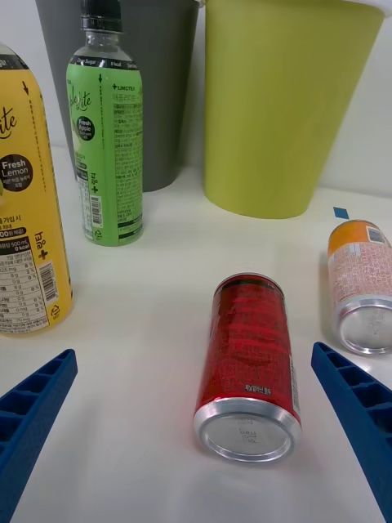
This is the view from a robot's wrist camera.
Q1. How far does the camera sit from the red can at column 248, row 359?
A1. 162 millimetres

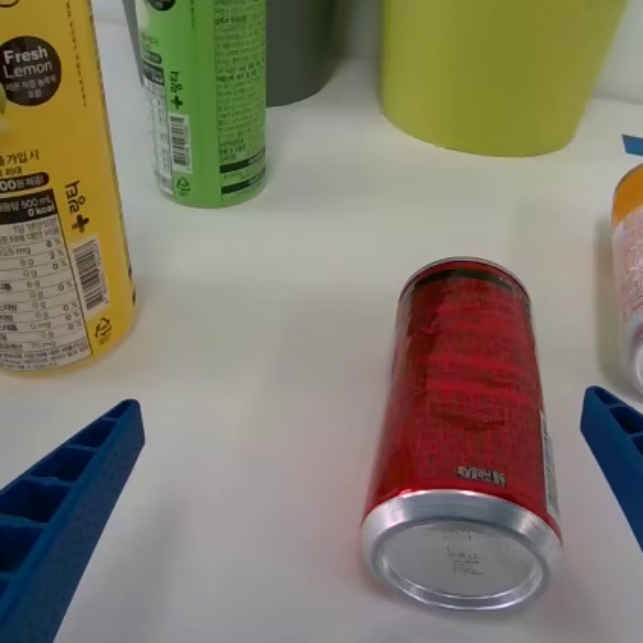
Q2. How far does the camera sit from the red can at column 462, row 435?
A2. 156 millimetres

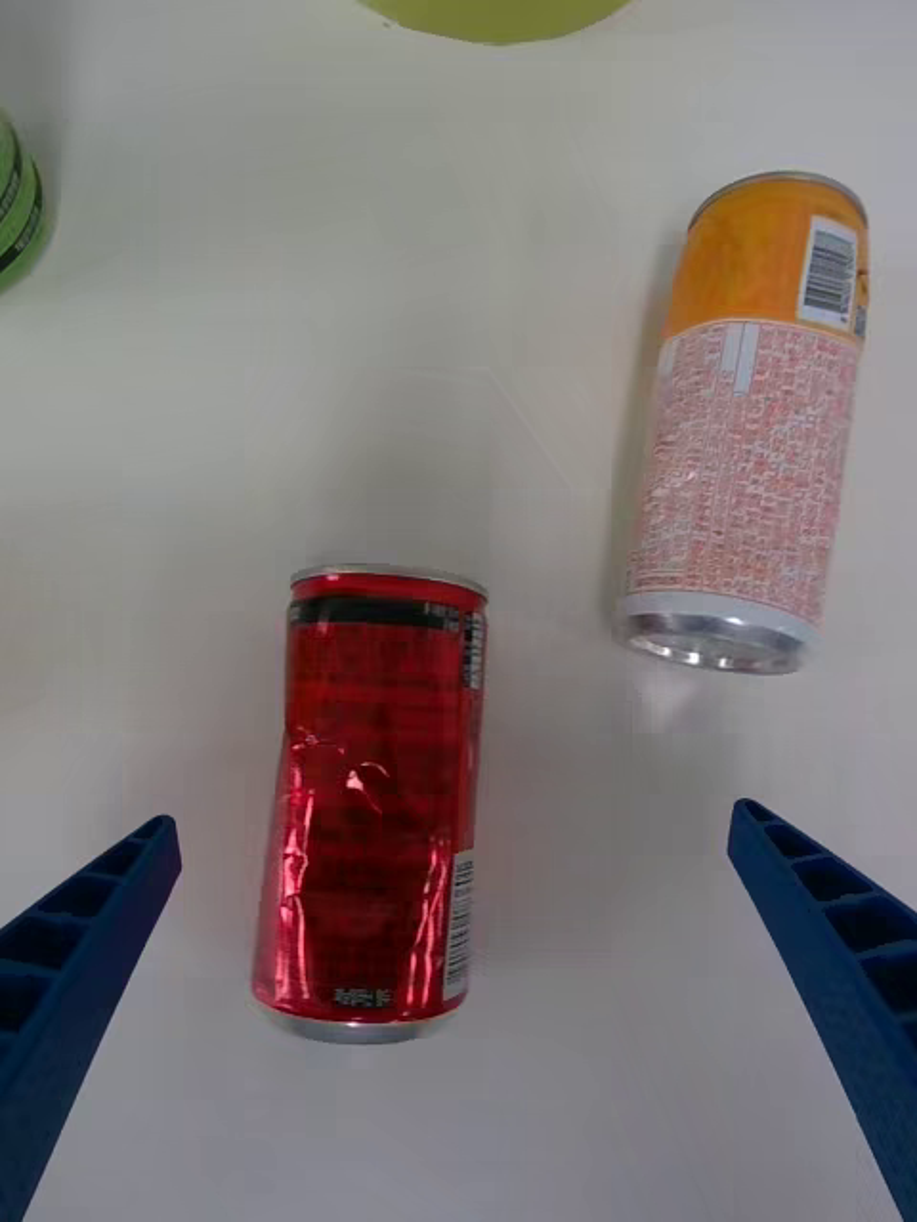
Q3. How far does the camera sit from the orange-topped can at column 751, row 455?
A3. 192 millimetres

